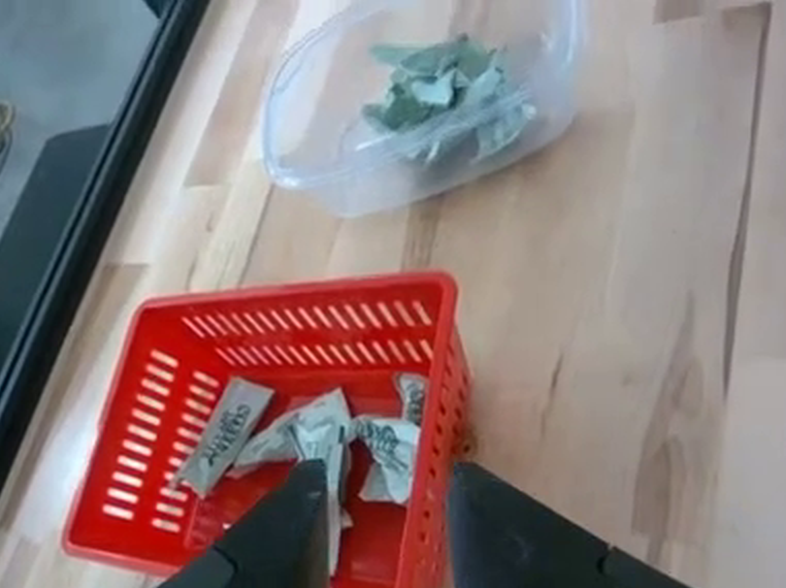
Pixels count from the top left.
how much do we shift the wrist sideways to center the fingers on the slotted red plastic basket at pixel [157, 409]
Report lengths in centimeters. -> 8.6 centimeters left
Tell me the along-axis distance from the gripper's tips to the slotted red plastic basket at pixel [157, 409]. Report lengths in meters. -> ~0.176 meters
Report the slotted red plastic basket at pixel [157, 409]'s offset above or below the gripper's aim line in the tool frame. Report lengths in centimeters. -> 6.0 centimeters down
